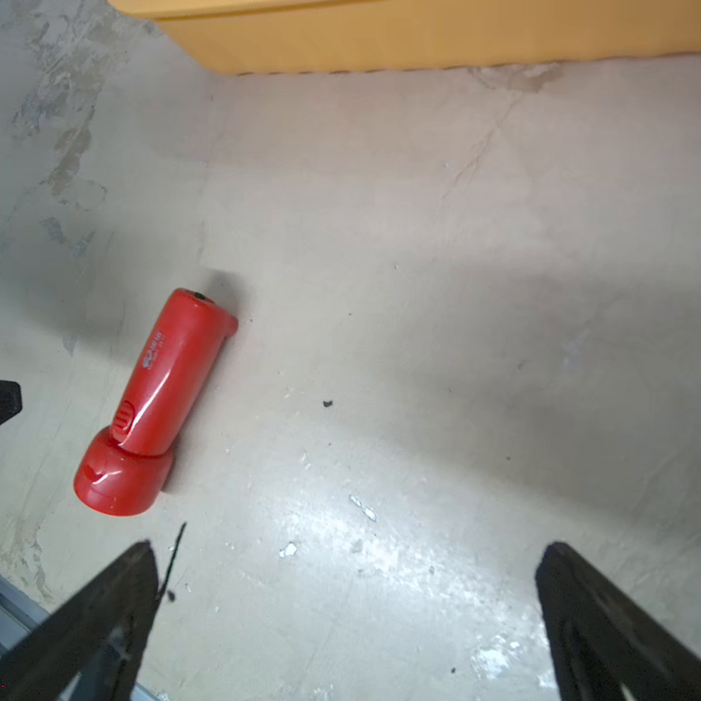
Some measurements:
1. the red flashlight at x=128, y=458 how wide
Approximately 3.6 centimeters.
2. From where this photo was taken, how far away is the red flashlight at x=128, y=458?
About 21.6 centimeters from the camera.
